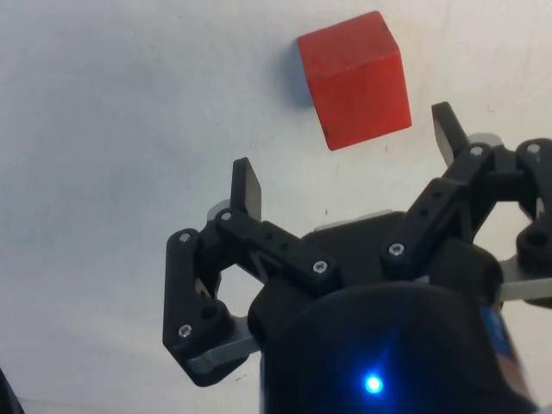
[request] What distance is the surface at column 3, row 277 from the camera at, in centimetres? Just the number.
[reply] 42.5
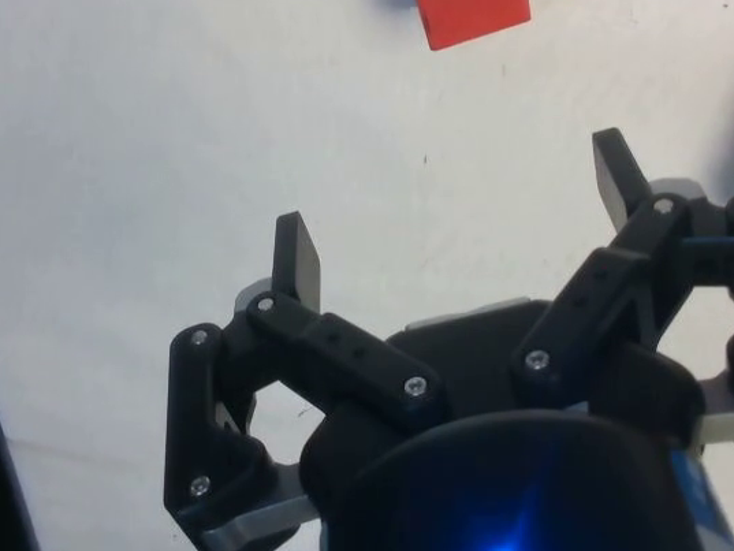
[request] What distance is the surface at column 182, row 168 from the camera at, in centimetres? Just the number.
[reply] 49.4
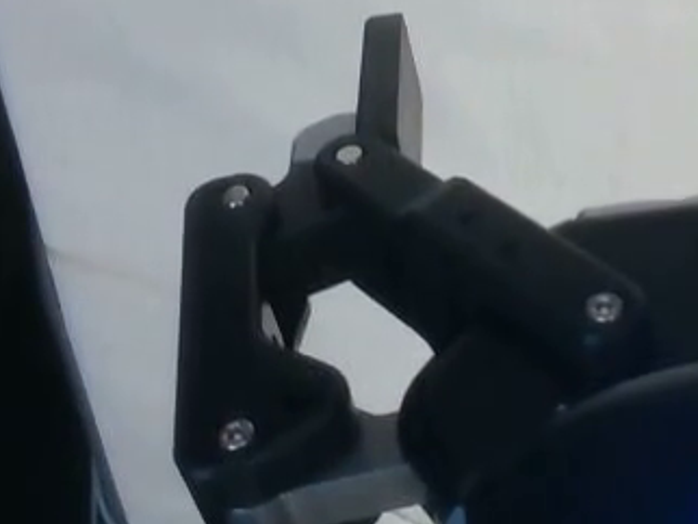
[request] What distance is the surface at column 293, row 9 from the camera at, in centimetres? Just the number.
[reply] 61.3
